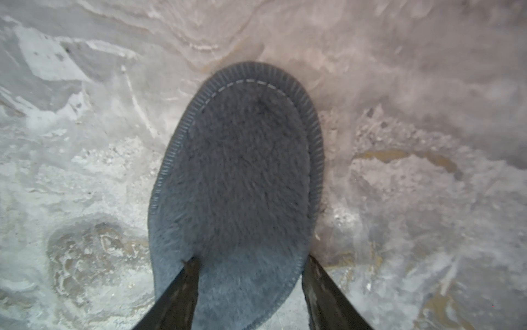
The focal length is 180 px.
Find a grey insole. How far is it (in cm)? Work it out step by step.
Location: (235, 201)
Edge pixels: (156, 181), (316, 214)
Apparent size = sqrt((316 - 156)^2 + (214 - 181)^2) = 163 px
Actual size: about 7.7 cm
Depth = focal length * actual size / apparent size = 180 * 7.7 / 163 = 8.5 cm
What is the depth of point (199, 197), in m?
0.09
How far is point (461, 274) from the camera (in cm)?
8.5
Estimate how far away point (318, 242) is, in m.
0.09
